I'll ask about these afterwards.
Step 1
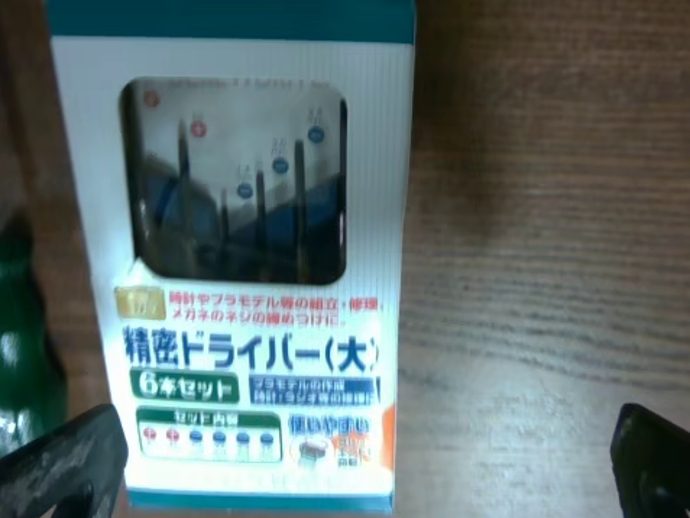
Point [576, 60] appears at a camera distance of 0.116 m.
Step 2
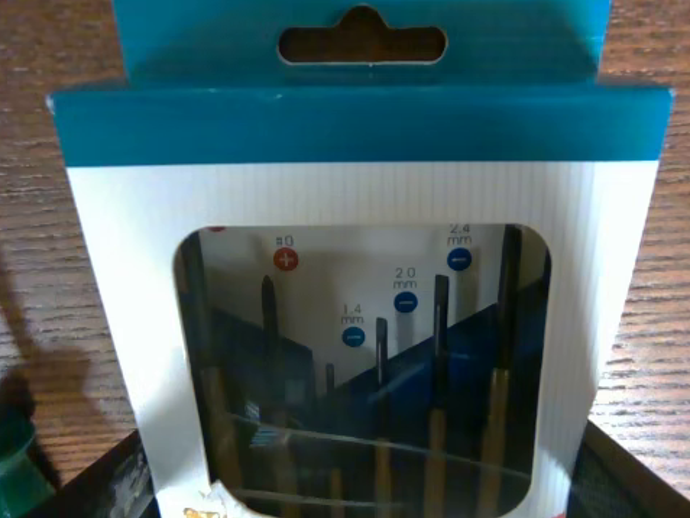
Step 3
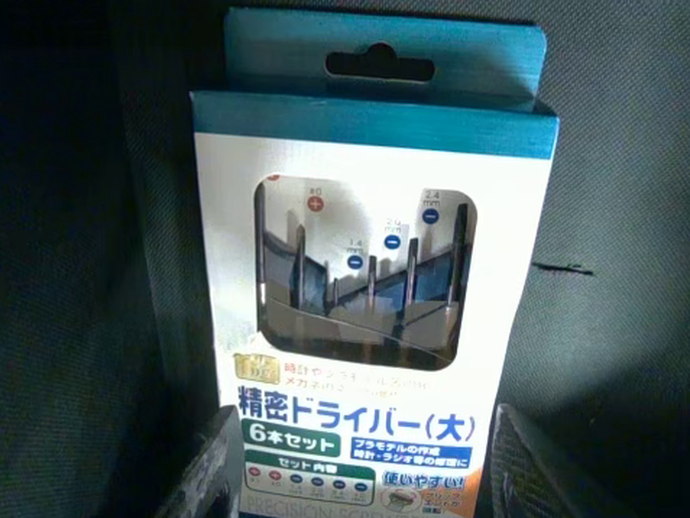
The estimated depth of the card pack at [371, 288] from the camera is 0.116 m.
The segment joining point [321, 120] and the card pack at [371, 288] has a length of 0.041 m.
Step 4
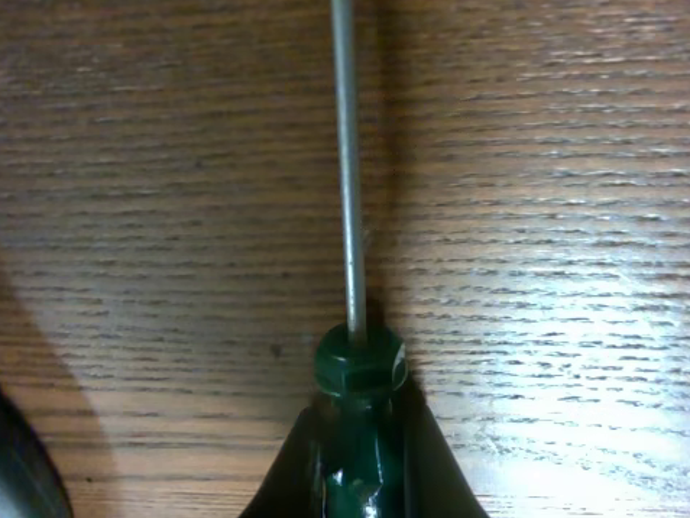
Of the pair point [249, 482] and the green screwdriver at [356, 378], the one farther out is point [249, 482].
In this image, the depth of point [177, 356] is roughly 0.095 m.
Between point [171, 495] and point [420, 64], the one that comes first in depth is point [420, 64].
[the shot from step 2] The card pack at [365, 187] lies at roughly 0.058 m from the camera.
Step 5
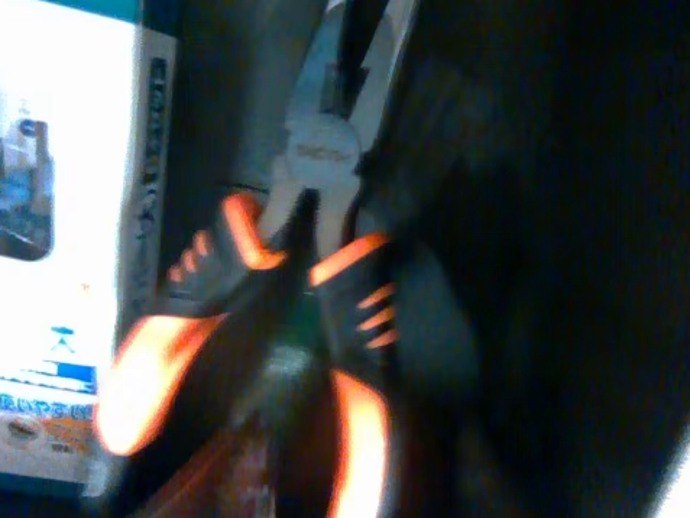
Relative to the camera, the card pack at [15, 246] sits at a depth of 0.111 m.
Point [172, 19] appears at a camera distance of 0.108 m.
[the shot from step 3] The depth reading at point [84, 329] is 0.116 m.
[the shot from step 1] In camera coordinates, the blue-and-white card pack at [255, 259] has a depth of 0.111 m.
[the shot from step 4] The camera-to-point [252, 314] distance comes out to 0.089 m.
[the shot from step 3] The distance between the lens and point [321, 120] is 0.103 m.
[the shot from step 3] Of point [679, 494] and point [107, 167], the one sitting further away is point [679, 494].
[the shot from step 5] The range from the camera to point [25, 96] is 0.101 m.
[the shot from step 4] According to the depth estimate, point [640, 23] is 0.062 m from the camera.
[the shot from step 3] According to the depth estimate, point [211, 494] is 0.066 m from the camera.
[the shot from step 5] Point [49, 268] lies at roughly 0.112 m from the camera.
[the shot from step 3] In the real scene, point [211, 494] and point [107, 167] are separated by 0.087 m, point to point.
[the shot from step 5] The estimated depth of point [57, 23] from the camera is 0.096 m.
